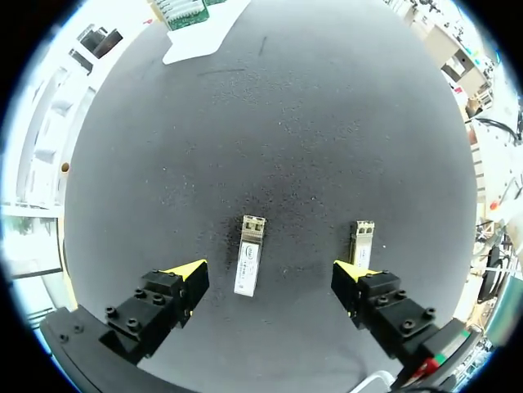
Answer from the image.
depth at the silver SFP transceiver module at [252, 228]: 109 mm
